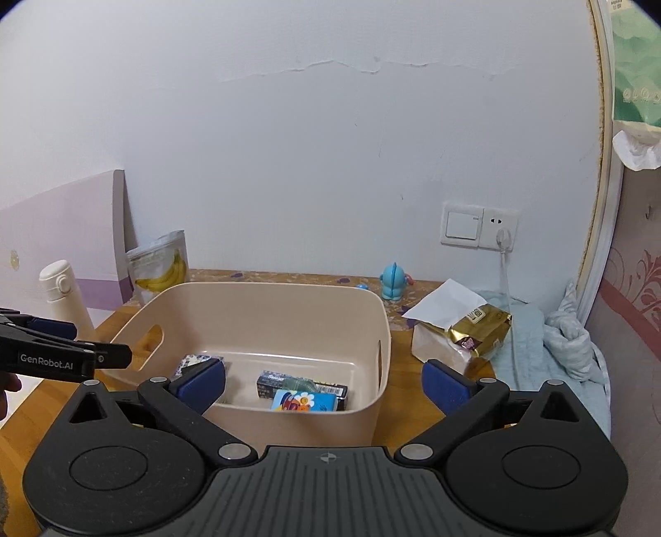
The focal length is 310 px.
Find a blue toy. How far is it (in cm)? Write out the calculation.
Pixel: (393, 281)
Edge pixels: (380, 275), (405, 292)
Span in pixels = sqrt((405 - 380)^2 + (292 - 275)^2) = 30 px
Actual span: about 5.9 cm
Depth = focal length * actual span / span in pixels = 310 * 5.9 / 30 = 61.0 cm
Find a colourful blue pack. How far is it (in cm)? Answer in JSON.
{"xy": [304, 400], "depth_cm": 29.8}
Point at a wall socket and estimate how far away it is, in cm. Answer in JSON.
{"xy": [493, 234], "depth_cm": 58.5}
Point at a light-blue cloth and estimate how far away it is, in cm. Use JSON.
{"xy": [550, 351], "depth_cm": 47.5}
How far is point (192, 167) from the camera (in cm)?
61.8
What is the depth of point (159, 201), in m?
0.67
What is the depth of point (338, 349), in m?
0.41
